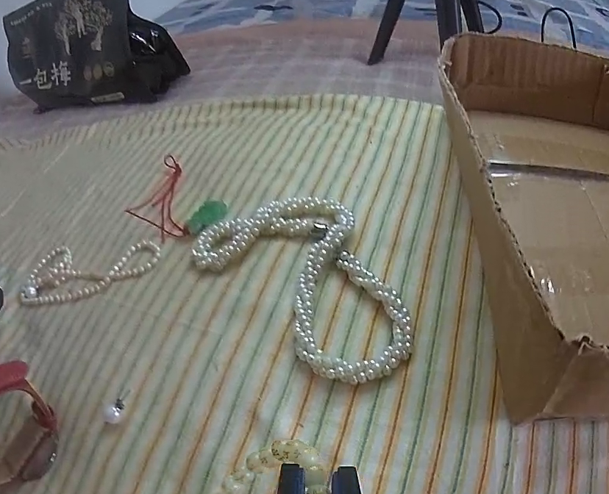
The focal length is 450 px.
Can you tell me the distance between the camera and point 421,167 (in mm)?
274

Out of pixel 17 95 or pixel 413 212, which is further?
pixel 17 95

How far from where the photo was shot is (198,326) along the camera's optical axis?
0.683ft

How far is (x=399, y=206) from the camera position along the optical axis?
249 millimetres

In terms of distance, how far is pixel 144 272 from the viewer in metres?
0.241

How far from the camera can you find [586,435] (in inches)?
5.66

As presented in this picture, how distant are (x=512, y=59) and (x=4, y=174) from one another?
1.485 ft

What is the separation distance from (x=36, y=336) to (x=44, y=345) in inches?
0.44

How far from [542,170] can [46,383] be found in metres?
0.311

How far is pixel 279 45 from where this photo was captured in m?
0.484

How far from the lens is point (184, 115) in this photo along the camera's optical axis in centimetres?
37.3

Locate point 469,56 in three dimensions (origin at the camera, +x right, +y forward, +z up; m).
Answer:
(0.115, 0.293, 0.144)

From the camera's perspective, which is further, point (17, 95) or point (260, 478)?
point (17, 95)

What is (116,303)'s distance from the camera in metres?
0.229

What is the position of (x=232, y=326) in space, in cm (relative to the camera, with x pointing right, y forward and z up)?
(-3.3, 20.5, -3.6)

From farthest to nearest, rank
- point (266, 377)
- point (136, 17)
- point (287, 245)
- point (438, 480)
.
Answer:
point (136, 17) > point (287, 245) > point (266, 377) > point (438, 480)

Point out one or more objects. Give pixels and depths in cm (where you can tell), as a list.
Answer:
- thick twisted pearl necklace (343,287)
- red-strap watch (0,427): 18.5 cm
- loose pearl pin (114,411): 17.5 cm
- pale yellow-green bead bracelet (231,491)

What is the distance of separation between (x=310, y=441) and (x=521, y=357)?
0.085 m
